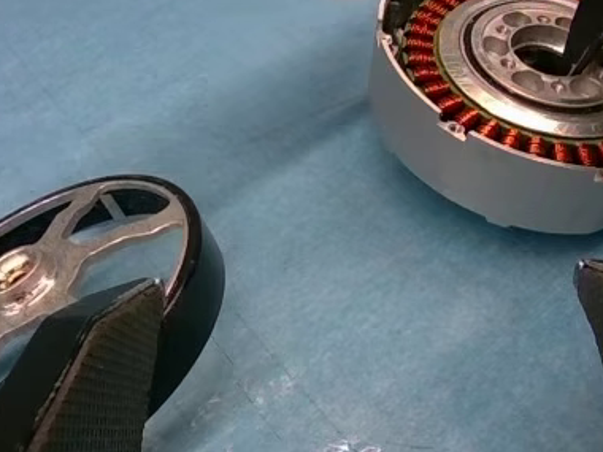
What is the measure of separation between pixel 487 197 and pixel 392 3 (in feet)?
0.207

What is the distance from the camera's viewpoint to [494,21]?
0.176 meters

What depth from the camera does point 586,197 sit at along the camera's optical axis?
149 millimetres

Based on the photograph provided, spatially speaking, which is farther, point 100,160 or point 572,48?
point 100,160

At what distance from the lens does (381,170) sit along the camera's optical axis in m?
0.190

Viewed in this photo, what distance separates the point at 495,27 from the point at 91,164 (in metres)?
0.131

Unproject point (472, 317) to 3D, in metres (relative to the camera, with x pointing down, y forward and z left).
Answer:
(0.023, 0.157, -0.043)

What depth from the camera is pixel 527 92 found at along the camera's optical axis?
160 mm

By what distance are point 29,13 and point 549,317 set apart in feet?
0.769

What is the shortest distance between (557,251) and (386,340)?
0.181ft

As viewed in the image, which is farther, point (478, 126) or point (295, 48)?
point (295, 48)

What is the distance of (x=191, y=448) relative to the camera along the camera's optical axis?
142mm

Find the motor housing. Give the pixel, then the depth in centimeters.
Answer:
(549, 84), 16.3 centimeters

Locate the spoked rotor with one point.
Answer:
(40, 305)

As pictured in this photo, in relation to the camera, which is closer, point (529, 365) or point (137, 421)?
point (137, 421)

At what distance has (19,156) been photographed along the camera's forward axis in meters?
0.207

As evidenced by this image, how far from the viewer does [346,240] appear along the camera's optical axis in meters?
0.174

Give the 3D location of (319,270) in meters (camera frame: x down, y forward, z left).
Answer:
(0.012, 0.169, -0.005)

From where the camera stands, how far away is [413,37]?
0.174 meters
